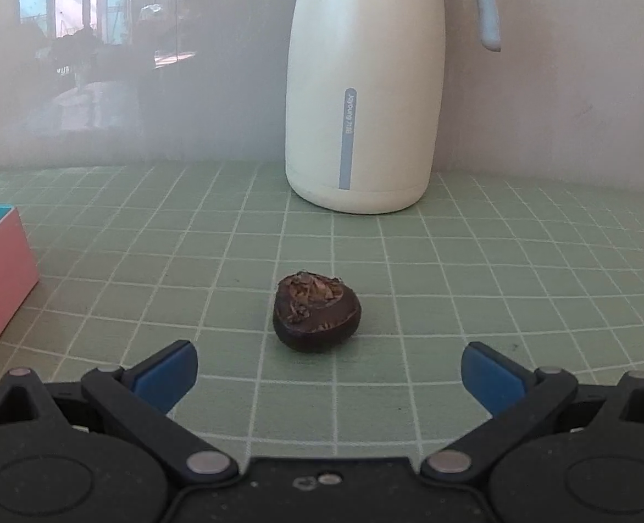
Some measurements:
Along the camera's viewing axis, pixel <563, 13> is thirty-two centimetres out.
The distance from the camera to the dark brown fruit @ <317, 312> is twenty centimetres.
The camera's distance to the cream jug @ <368, 95> comes out to twenty-seven centimetres.
Looking through the camera, pixel <370, 72> is about twenty-seven centimetres away.
For pixel <366, 326> versus pixel <337, 206>, the deeper object is pixel <337, 206>.
From the lens, pixel <278, 15> is about thirty-five centimetres away.
Looking through the camera, pixel <331, 27> is about twenty-six centimetres away.
